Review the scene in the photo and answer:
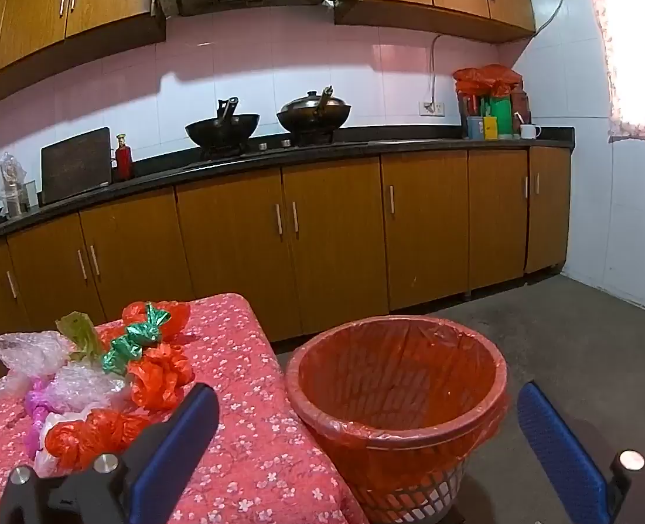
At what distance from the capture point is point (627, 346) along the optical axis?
103.5 centimetres

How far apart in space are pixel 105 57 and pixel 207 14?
1.847 ft

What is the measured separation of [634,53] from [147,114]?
2.349 m

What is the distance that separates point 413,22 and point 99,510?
214.3cm

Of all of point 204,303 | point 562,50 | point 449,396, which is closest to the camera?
point 449,396

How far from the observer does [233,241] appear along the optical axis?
4.126 ft

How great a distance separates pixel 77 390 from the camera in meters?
0.361

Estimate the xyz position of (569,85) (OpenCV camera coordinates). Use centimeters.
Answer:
(129.0, -100.6, 144.8)

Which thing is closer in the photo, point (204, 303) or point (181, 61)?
point (204, 303)

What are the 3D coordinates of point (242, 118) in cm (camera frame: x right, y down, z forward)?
(-32.2, -55.6, 130.0)

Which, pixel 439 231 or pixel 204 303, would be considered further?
pixel 439 231

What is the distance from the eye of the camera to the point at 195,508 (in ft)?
0.825

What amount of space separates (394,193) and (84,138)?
1.527 m

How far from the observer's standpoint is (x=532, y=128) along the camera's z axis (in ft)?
5.349

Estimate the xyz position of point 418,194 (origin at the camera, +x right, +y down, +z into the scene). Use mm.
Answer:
(380, -274, 1398)

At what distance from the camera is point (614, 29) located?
1.027 metres

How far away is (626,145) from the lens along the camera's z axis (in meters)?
1.199

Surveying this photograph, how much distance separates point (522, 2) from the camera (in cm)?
147.0

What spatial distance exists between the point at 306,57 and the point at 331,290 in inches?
47.64

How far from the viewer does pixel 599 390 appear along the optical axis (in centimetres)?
87.1

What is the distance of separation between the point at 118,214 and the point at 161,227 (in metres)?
0.173

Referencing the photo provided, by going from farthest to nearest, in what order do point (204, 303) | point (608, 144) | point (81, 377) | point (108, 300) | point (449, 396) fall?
point (608, 144) → point (108, 300) → point (204, 303) → point (449, 396) → point (81, 377)

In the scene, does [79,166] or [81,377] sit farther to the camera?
[79,166]
